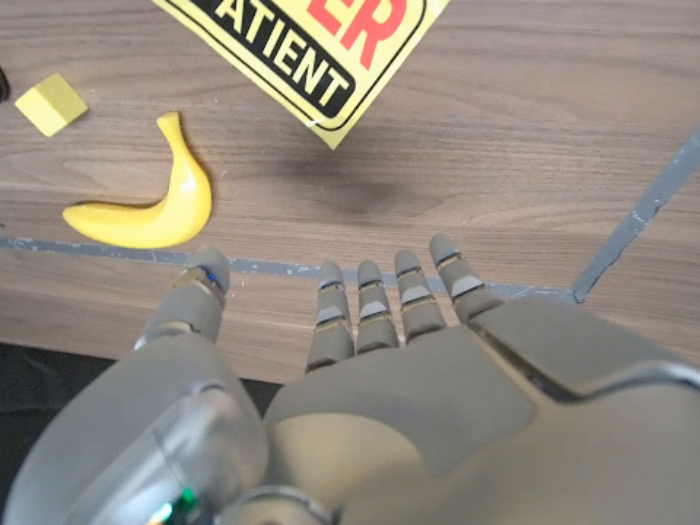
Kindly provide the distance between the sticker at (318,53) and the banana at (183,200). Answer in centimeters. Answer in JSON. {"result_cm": 14.6}
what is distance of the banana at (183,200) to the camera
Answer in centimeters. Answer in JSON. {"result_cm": 26.3}
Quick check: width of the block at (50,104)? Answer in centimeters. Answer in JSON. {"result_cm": 3.5}
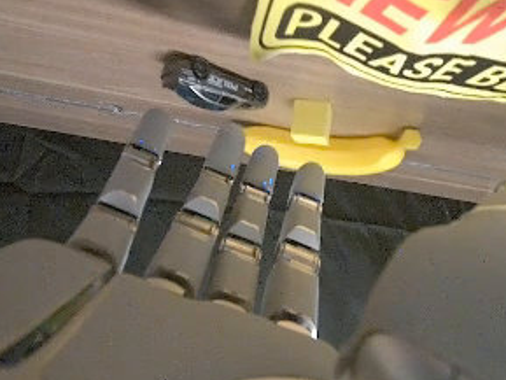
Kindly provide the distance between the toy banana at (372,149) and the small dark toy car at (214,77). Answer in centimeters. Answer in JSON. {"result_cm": 17.7}
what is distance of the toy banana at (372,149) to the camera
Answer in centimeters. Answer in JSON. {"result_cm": 35.8}
